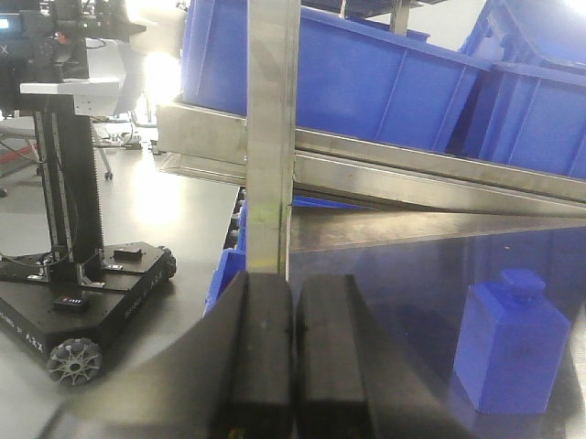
<question>The block at (x=508, y=344) and the surface at (x=272, y=329): which is further from the camera?</question>
<answer>I'd go with the block at (x=508, y=344).</answer>
<question>camera to the surface at (x=265, y=337) distance pls
Round it.</question>
<answer>Estimated at 9 cm.</answer>
<question>Range to the surface at (x=331, y=193)? Round it.</question>
<answer>64 cm.</answer>
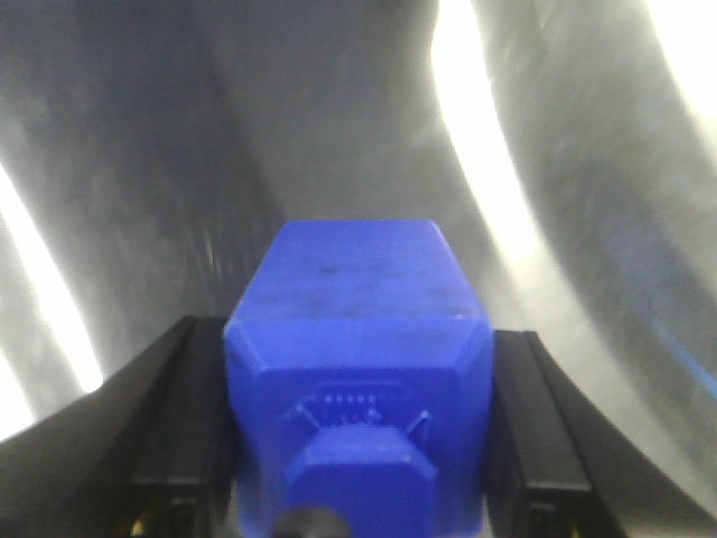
<question>camera to the worktop at (x=336, y=111) distance pls
Round it.</question>
<answer>Estimated at 31 cm.</answer>
<question>Range to the surface at (x=86, y=186)? Round it.</question>
<answer>28 cm.</answer>
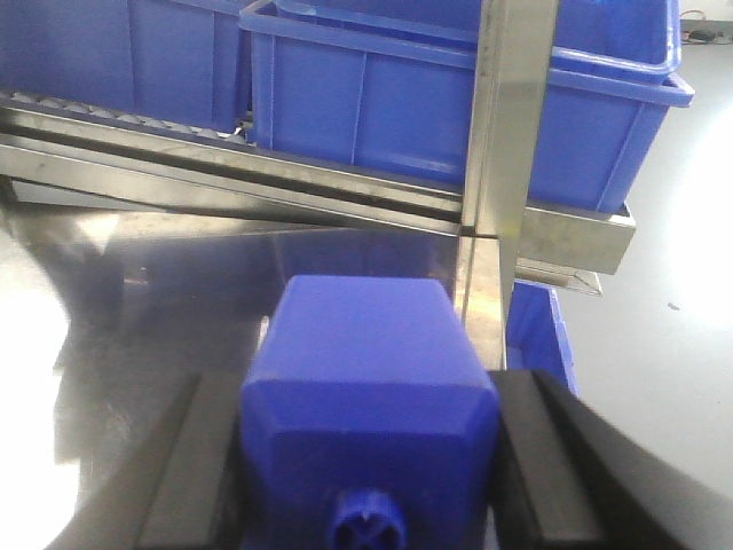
<question>camera to the upright steel post at (x=504, y=138) distance pls
Round it.</question>
<answer>Estimated at 57 cm.</answer>
<question>Range to the surface at (x=234, y=131)? Round it.</question>
<answer>74 cm.</answer>
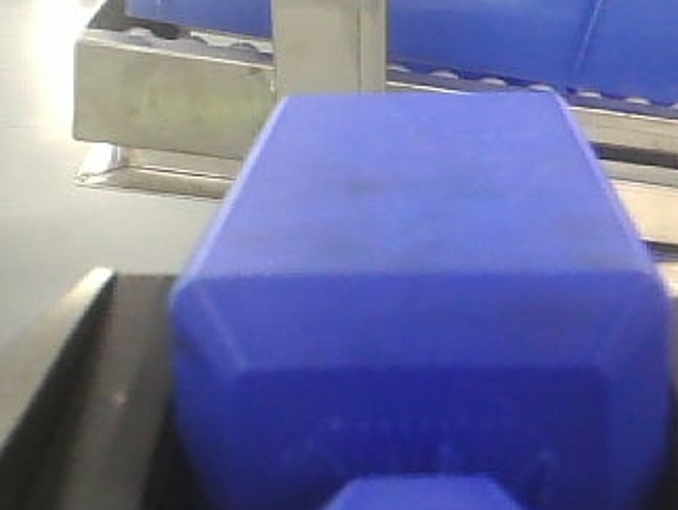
<question>camera to the surface at (x=126, y=412) distance pls
Round it.</question>
<answer>Estimated at 9 cm.</answer>
<question>Range to the surface at (x=30, y=252)? Round it.</question>
<answer>206 cm.</answer>
